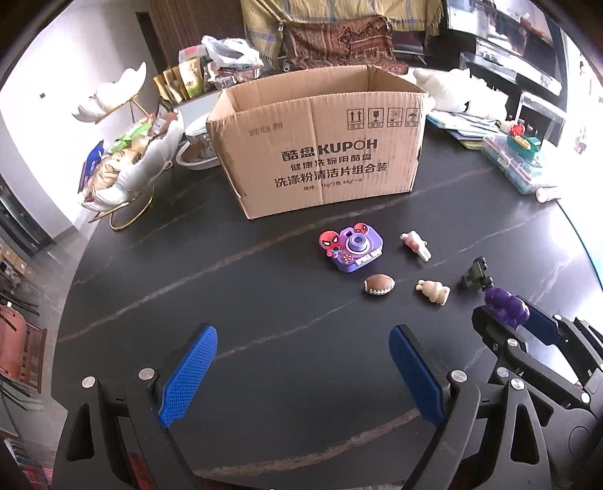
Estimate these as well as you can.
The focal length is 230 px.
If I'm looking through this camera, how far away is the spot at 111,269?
around 31.8 cm

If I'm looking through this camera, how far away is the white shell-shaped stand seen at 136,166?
around 27.9 cm

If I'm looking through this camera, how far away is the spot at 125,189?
around 29.4 cm

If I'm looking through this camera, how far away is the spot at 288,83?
around 26.2 cm

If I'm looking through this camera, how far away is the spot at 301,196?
around 28.3 cm

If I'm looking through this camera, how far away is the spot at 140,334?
around 24.2 cm

